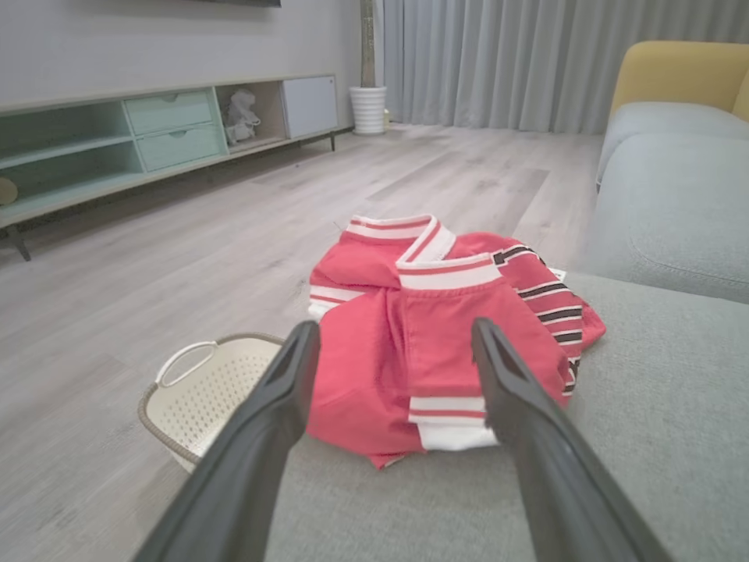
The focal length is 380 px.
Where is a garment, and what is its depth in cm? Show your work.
Position in the image: (440, 344)
Opposite edges: (456, 235), (456, 450)
Apparent span = 450 - 235 = 215 px
True span ≈ 13.4 cm
Distance from the camera = focal length * true span / apparent span = 380 * 13.4 / 215 = 23.7 cm
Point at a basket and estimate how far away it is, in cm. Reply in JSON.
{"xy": [205, 389], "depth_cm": 68.1}
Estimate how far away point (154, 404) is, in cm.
58.7
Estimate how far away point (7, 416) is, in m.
0.732
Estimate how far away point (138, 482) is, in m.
0.617
